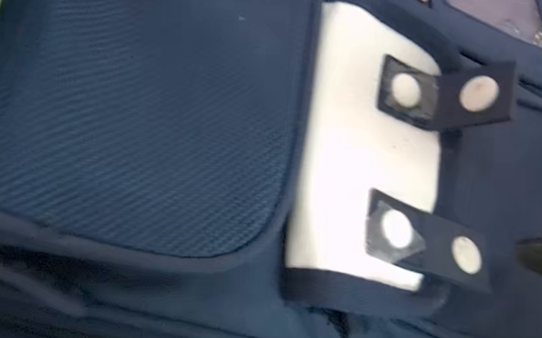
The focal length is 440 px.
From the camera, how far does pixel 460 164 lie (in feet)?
0.64

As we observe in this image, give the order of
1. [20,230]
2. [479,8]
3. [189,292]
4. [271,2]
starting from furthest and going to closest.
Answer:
[479,8], [271,2], [189,292], [20,230]

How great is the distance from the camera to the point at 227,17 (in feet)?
0.52

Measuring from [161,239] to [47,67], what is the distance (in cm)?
5.6

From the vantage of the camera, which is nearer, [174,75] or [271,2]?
[174,75]

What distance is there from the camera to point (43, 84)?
4.95 inches

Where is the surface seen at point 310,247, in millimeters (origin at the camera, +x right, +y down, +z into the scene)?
(14, 26, 152)

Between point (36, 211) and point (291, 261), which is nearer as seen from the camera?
point (36, 211)

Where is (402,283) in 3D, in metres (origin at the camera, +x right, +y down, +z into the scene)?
(0.048, 0.040, 0.159)

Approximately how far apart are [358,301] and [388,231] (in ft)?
0.09

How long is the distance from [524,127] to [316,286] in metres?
0.15

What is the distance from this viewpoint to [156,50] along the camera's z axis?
0.470 feet

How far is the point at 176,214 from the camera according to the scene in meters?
0.13

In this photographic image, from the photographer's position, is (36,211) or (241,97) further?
(241,97)

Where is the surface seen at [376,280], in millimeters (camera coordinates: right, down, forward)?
(38, 38, 156)

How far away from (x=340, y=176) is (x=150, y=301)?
7.9 cm

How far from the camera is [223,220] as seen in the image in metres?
0.14

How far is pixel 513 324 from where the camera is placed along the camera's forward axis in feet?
0.61

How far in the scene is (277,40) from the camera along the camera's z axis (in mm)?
167

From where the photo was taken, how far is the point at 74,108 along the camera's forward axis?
5.01 inches

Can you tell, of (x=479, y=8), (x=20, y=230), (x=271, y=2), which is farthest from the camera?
(x=479, y=8)

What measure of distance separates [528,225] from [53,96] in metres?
0.20

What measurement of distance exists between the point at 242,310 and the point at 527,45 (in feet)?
0.71
